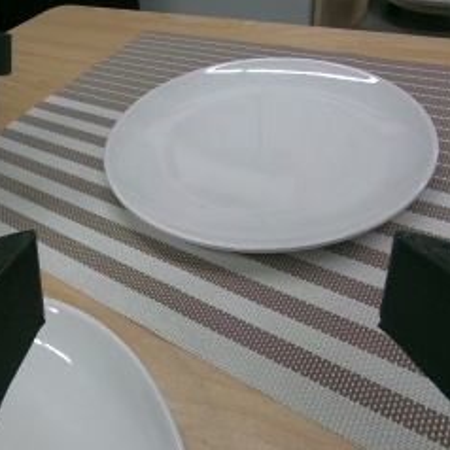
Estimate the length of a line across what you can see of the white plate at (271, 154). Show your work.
Physical size ≈ 19.3 cm
Edge pixels: (104, 155), (435, 155)
Size in the image = 435 − 104 = 331 px
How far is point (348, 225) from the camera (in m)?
0.201
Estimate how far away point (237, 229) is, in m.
0.217
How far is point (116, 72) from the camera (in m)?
0.394
